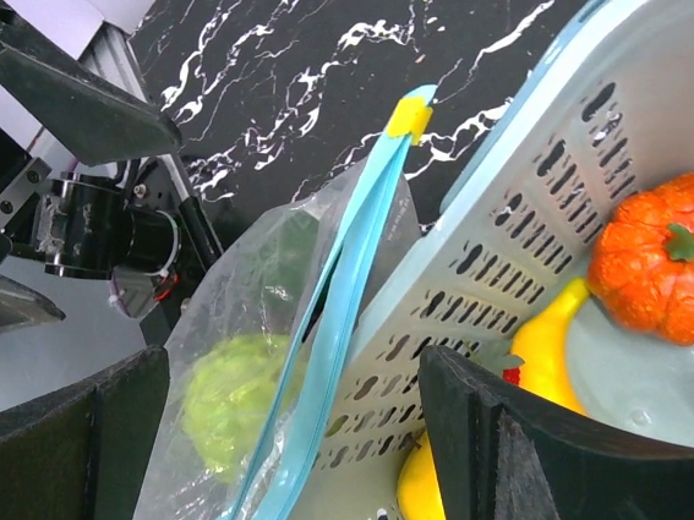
whats the distance to the food near x=650, y=269 from the gripper fingers
Give it in millimetres. Number only. -> 181
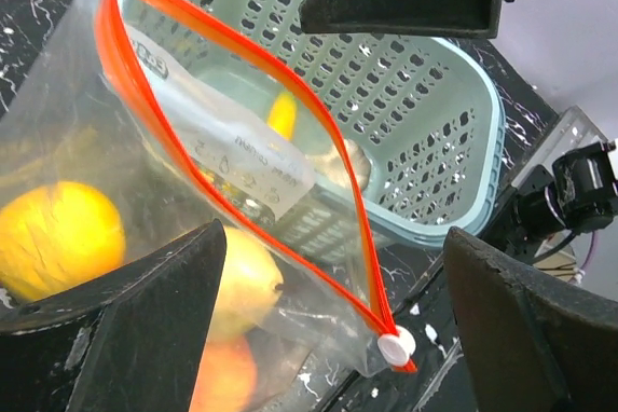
whats the distance to the basket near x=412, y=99 from the gripper fingers
Give it in millimetres. Number only. -> 298
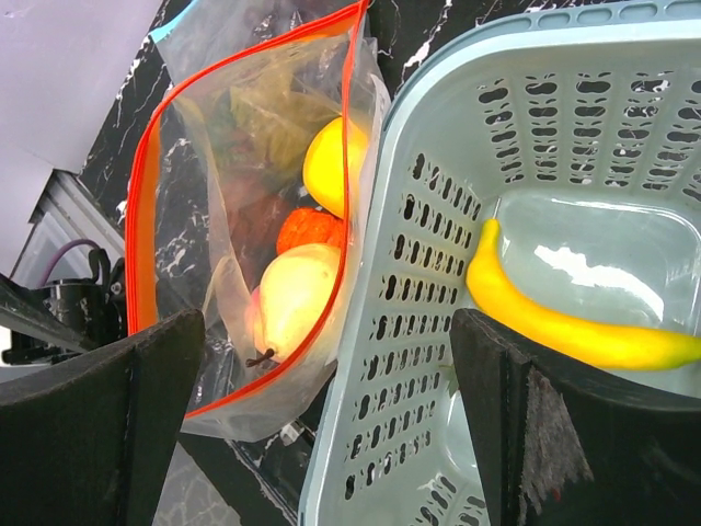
whats the distance to the yellow fruit near x=607, y=345 from the gripper fingers
Give it in millimetres. Number only. -> 212
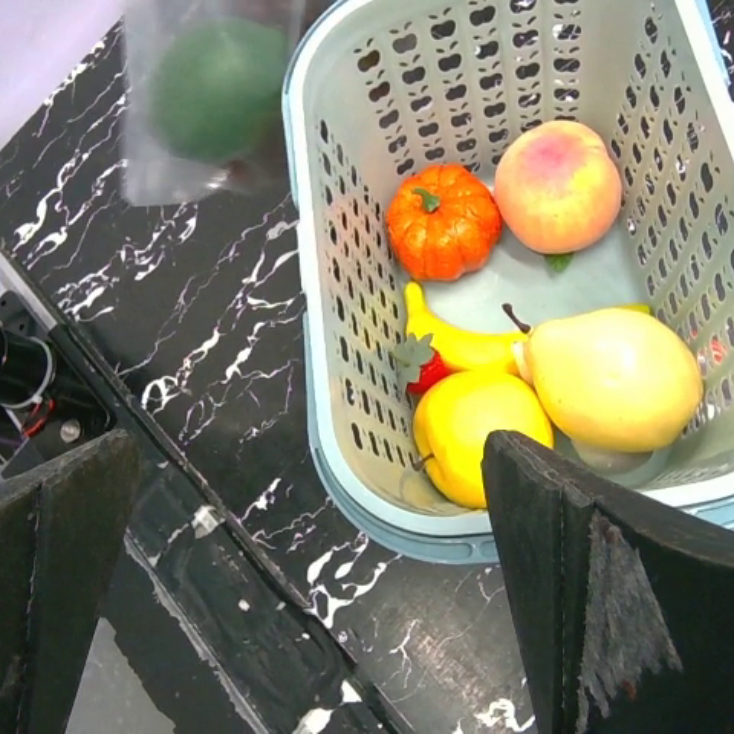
whats the distance to the food near x=442, y=213 from the gripper fingers
Give it in millimetres. Number only. -> 286
